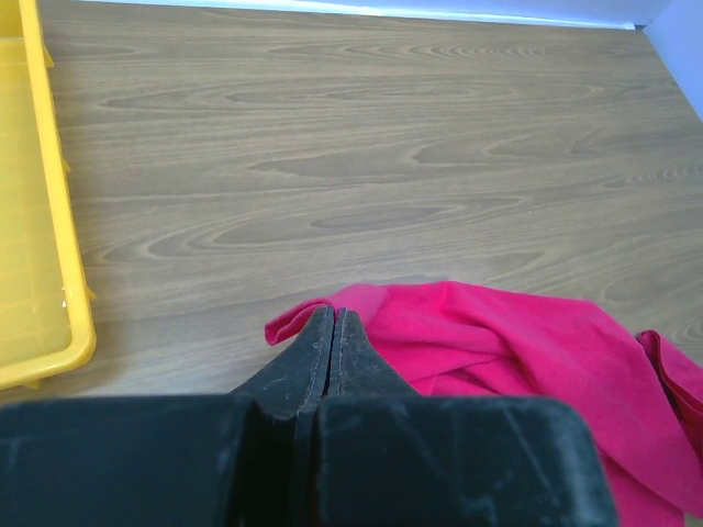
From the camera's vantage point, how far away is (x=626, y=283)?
0.514 m

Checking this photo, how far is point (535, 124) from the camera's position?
58.5cm

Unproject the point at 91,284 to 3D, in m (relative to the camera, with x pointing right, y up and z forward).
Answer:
(-0.220, -0.013, 0.356)

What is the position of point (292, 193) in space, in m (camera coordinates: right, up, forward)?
(-0.064, 0.078, 0.441)

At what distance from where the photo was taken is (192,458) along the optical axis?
3.1 cm

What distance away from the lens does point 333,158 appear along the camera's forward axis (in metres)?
0.472

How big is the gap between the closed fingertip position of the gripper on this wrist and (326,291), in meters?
0.261

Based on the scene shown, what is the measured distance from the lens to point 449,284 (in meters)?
0.428

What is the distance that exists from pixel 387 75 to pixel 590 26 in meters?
0.435

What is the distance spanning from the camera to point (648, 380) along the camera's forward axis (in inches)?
16.82

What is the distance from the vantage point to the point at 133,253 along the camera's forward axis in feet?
1.231

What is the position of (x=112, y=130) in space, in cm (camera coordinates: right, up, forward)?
(-23.6, 13.6, 41.6)

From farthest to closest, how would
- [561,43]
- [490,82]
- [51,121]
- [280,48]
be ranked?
[561,43] → [490,82] → [280,48] → [51,121]

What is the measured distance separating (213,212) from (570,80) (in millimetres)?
570

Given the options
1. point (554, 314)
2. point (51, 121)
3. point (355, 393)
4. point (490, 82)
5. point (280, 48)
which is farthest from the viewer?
point (490, 82)

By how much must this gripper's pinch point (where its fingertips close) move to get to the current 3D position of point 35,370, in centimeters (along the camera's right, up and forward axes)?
(-19.7, -4.8, 12.1)

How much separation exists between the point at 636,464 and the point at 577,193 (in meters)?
0.323

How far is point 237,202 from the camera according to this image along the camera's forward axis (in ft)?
1.381

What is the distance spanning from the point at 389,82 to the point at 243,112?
193 mm

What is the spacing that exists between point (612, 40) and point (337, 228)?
643 millimetres

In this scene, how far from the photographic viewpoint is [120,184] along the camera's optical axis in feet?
1.299

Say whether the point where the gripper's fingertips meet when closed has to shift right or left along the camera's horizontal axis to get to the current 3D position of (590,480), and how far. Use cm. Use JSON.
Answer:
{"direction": "right", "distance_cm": 2.2}

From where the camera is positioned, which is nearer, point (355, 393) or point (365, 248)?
point (355, 393)

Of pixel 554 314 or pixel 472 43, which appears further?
pixel 472 43

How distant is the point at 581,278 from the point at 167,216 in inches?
17.89

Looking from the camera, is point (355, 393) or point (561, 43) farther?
point (561, 43)

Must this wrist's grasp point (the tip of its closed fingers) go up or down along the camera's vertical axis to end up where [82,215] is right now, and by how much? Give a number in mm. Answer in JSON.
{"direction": "up", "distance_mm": 64}
